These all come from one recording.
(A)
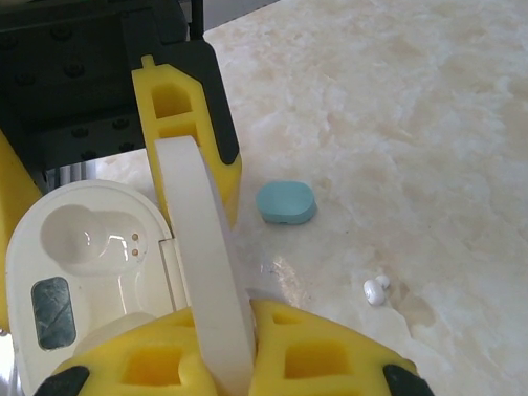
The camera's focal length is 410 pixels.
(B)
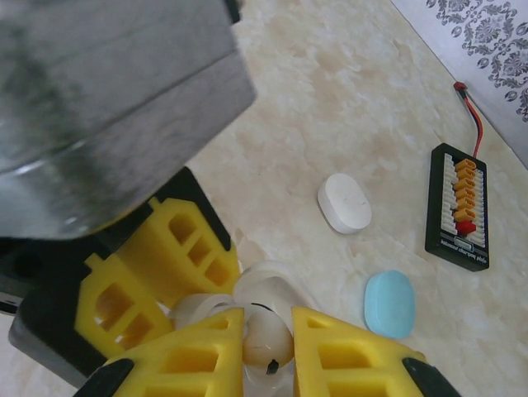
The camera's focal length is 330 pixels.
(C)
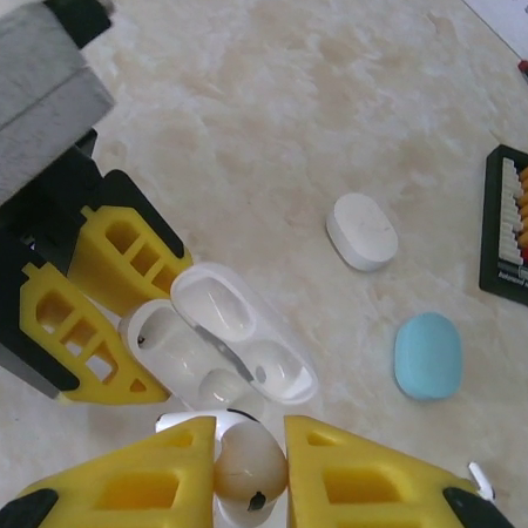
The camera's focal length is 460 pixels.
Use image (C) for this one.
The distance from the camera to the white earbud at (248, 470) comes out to 8 cm.
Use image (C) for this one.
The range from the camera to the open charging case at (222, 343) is 15 cm.
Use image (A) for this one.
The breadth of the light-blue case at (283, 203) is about 6 cm.
